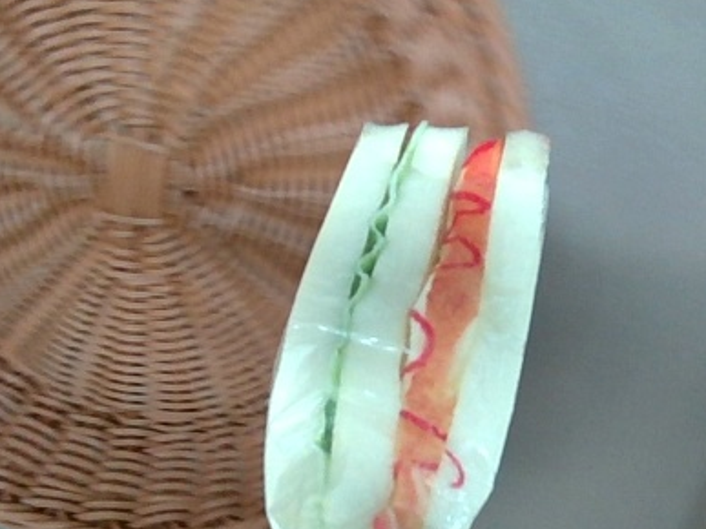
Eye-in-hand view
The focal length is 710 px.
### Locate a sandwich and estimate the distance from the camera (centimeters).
x=405, y=407, 12.8 cm

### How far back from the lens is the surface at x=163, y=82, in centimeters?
28.1 cm

